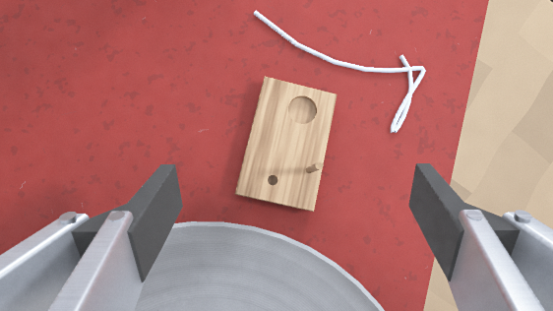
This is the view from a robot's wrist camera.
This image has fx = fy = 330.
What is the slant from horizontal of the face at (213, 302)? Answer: 1°
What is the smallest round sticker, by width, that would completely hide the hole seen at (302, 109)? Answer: 0.020 meters
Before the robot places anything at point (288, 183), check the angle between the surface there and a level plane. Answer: 0°
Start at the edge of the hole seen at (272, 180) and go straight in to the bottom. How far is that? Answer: 0.005 meters
